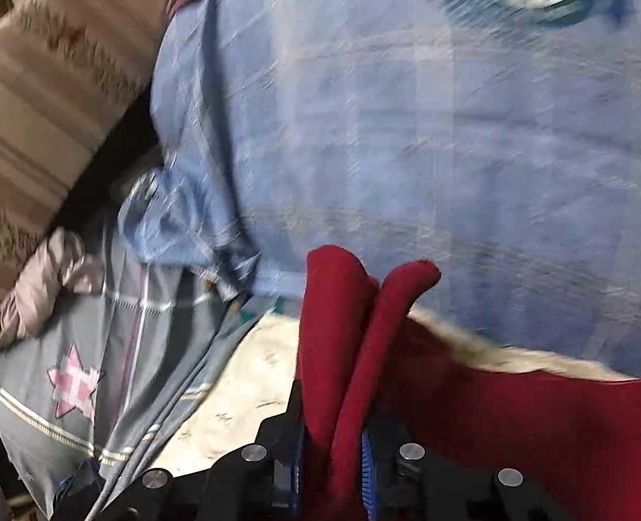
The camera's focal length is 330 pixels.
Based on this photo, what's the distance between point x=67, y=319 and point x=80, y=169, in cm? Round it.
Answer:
Around 22 centimeters.
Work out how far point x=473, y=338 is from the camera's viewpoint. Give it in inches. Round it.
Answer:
It's roughly 10 inches from the lens.
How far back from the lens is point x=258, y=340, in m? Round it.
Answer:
0.33 meters or so.
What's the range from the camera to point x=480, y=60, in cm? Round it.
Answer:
About 18 centimeters.
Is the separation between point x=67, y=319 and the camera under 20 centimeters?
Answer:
nope
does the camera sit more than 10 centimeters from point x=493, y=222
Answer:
yep
